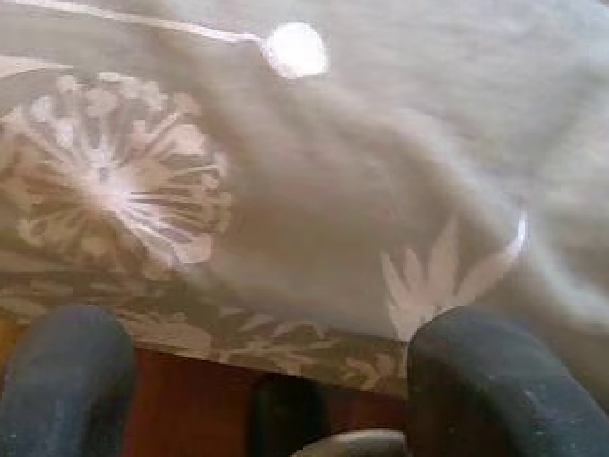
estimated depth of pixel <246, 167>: 24.7 cm.
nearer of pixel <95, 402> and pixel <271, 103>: Pixel <95, 402>.
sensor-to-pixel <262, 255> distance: 25.7 cm.
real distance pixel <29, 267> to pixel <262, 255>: 9.0 cm.
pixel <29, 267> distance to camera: 26.5 cm.
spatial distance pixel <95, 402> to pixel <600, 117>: 22.3 cm.
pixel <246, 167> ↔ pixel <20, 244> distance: 8.9 cm.
